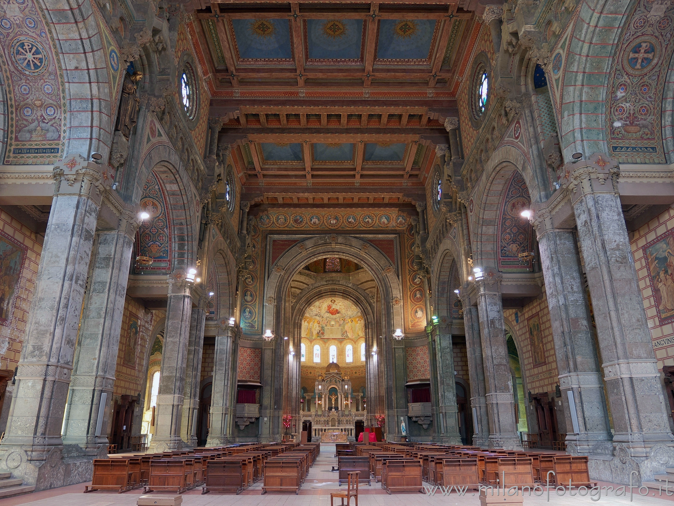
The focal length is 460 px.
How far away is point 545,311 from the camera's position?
19.0m

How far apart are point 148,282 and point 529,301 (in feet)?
53.1

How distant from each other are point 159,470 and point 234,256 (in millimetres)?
17987

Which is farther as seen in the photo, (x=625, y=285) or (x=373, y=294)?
(x=373, y=294)

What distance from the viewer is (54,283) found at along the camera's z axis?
952 centimetres

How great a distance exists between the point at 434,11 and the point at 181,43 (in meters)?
9.43

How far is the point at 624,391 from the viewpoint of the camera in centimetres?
896

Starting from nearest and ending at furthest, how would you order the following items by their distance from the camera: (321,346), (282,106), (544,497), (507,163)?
(544,497) < (507,163) < (282,106) < (321,346)

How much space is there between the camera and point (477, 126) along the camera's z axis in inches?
722

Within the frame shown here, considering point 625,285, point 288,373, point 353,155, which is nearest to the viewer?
point 625,285

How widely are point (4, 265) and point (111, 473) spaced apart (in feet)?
24.4

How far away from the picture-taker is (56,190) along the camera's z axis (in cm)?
1017

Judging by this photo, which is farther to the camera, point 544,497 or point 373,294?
point 373,294

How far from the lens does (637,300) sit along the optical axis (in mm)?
9454

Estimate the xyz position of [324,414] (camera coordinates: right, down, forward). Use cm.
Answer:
(-116, 1545, 4434)

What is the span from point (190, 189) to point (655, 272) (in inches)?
612

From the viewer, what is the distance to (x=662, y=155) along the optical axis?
11.3m

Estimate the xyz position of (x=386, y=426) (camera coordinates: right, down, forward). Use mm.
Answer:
(3134, 10864, 29062)

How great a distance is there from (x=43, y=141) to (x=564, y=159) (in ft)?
41.3

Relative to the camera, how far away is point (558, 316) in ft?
37.4

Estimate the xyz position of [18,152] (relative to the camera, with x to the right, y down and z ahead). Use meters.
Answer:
(-7.74, -2.43, 11.26)

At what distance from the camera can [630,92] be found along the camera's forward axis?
11.1m
